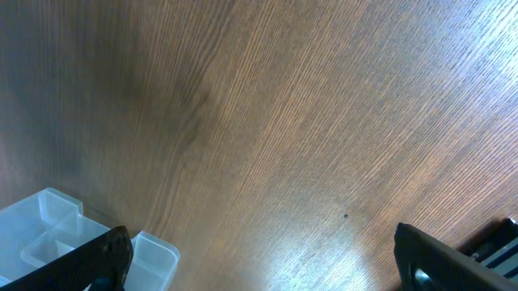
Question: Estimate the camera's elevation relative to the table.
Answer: 244 mm.

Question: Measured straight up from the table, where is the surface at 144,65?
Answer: 0 mm.

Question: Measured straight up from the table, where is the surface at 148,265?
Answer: 15 mm.

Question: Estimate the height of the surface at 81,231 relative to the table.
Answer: 21 mm.

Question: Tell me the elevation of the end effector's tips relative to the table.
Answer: 177 mm.

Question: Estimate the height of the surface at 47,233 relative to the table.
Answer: 45 mm.

